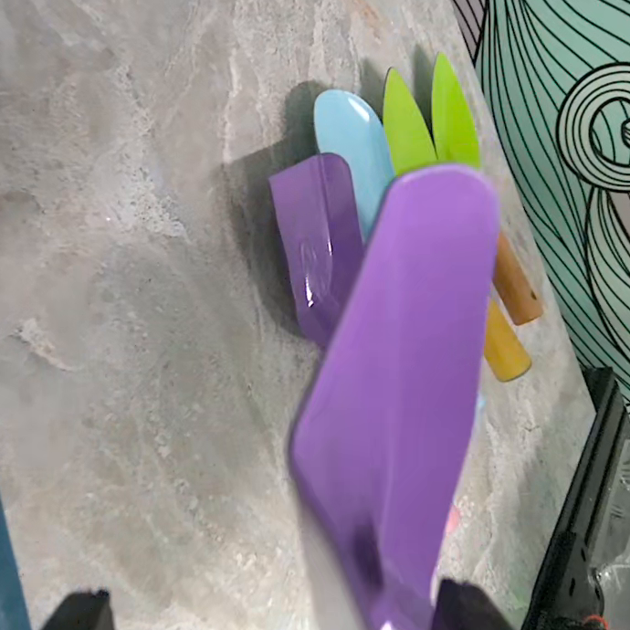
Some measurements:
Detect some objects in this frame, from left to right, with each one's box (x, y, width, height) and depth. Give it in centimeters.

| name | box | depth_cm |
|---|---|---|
| purple plastic block | [269, 154, 95, 193] | 32.1 |
| light blue spoon | [313, 89, 81, 149] | 34.6 |
| green toy knife | [383, 68, 148, 314] | 40.2 |

